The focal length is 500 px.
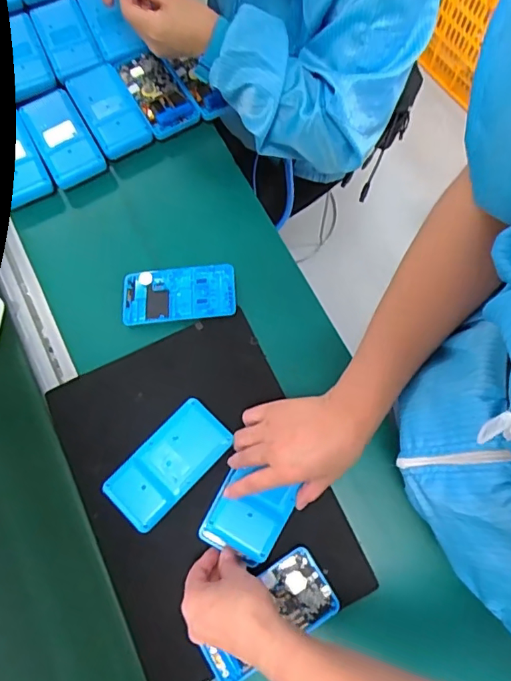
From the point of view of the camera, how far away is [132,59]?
0.70m

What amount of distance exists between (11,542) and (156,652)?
0.19 m

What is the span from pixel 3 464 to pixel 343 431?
382 mm

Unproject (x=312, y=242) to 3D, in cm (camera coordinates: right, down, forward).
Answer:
(16.4, -28.2, 145.2)

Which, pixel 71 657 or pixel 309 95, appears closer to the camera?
pixel 71 657

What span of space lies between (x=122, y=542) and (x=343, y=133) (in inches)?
20.93

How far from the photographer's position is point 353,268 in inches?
59.85

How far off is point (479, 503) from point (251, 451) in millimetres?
211

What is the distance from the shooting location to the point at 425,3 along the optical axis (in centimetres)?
56.2

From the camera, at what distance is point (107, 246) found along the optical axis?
657mm

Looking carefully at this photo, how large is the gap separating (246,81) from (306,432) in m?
0.40

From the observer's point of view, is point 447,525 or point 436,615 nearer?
point 447,525

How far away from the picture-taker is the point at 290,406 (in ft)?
1.57

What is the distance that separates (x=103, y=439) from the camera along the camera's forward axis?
569 millimetres

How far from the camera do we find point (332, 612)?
50.5 centimetres

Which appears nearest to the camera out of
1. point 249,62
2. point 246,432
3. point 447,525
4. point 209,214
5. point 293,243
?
point 447,525

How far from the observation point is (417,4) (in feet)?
1.82

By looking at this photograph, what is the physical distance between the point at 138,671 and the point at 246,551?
164 mm

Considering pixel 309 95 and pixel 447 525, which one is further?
pixel 309 95

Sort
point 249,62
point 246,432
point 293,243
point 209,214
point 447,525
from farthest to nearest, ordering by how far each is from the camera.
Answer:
point 293,243 → point 209,214 → point 249,62 → point 246,432 → point 447,525

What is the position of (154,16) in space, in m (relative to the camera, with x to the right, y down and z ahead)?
(-0.109, -0.349, 0.539)

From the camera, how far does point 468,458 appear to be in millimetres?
351

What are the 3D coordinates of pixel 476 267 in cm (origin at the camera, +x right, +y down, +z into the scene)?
(17.5, -5.8, 39.7)
